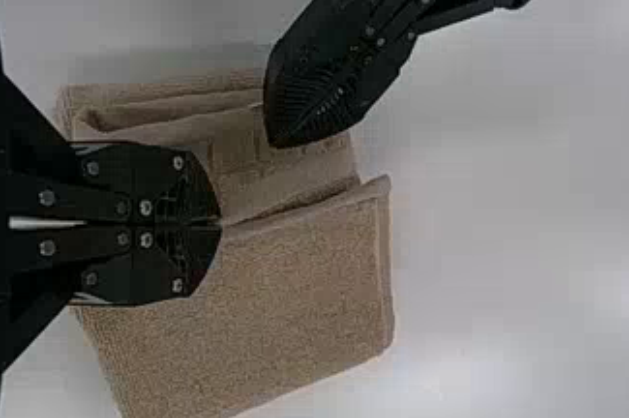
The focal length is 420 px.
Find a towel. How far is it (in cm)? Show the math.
Pixel: (283, 320)
Edges: (215, 74), (248, 407)
Apparent size = √((248 - 215)² + (407 - 74)²) = 335 px
Physical size ≈ 22.1 cm
Depth = focal length · physical size / apparent size = 420 · 22.1 / 335 = 27.7 cm
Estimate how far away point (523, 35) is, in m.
0.37
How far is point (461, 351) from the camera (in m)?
0.39
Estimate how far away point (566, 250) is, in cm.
43.2
